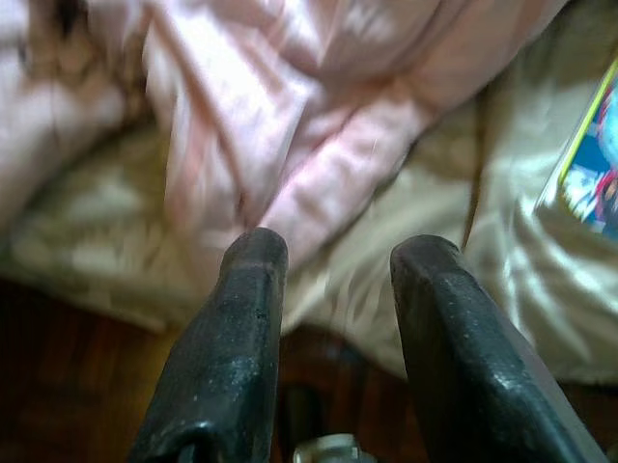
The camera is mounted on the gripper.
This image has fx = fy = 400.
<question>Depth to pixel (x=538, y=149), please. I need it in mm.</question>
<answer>That's 292 millimeters.</answer>
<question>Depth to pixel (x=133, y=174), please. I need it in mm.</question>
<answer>That's 280 millimeters.</answer>
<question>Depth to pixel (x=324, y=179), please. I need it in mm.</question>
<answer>That's 271 millimeters.</answer>
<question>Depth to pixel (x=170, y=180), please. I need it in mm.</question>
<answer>That's 219 millimeters.</answer>
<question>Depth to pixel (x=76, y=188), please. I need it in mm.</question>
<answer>That's 283 millimeters.</answer>
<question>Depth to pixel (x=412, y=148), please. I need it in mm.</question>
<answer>That's 298 millimeters.</answer>
